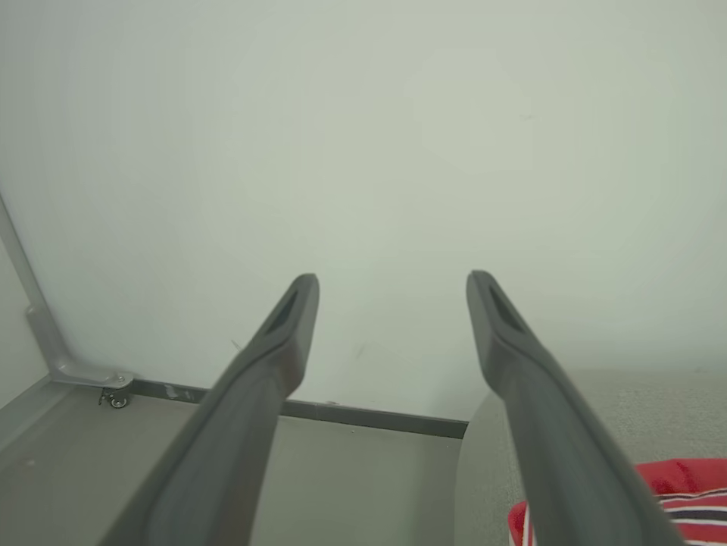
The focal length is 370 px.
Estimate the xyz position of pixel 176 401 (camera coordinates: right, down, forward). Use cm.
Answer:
(-45.0, 31.0, 90.0)

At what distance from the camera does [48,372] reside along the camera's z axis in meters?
0.87

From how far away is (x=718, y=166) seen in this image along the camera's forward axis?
45.3 centimetres

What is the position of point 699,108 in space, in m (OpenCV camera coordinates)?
(0.397, -0.195, 0.436)

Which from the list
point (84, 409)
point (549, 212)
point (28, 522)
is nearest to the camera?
point (549, 212)

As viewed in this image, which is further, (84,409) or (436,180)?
(84,409)

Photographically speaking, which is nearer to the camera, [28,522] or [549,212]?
[549,212]

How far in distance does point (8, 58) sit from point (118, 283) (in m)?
0.42

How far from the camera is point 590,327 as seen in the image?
0.59 meters

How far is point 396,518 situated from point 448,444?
19.5cm

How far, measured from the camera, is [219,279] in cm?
72.9

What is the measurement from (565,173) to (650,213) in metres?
0.13

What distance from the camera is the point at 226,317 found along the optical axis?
76.8 centimetres

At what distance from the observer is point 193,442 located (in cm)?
6.5

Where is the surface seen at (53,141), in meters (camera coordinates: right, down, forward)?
(-0.549, -0.233, 0.690)

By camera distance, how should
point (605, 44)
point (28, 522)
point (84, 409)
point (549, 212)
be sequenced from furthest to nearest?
point (84, 409) → point (28, 522) → point (549, 212) → point (605, 44)

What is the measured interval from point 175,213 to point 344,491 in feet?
1.95

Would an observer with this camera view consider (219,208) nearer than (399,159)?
No

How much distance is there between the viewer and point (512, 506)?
28.4 centimetres

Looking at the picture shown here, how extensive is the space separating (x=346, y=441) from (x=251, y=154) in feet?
1.92

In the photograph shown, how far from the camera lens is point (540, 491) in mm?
62

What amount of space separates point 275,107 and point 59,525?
0.80 meters

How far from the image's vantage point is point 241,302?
0.74 metres
